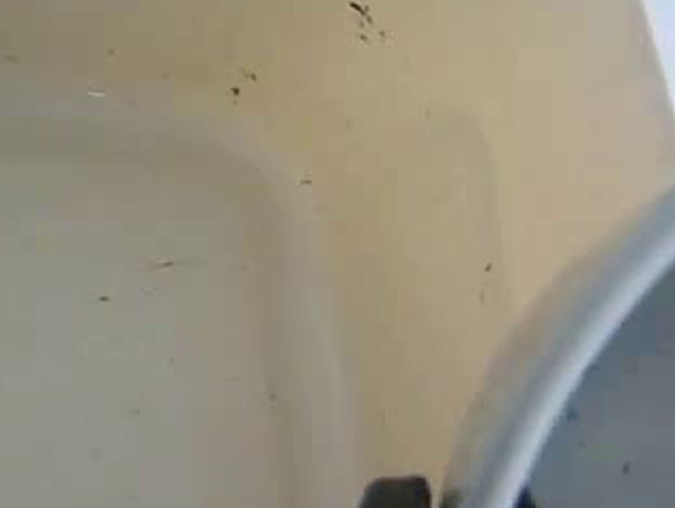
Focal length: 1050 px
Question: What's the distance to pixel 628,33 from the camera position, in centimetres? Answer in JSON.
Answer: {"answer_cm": 23.6}

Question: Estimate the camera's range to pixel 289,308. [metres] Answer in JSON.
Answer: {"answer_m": 0.326}

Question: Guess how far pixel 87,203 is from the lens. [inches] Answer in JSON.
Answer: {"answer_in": 12.2}

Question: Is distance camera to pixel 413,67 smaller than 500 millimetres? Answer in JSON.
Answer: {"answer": true}

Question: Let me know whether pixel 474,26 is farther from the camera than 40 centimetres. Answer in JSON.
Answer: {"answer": false}

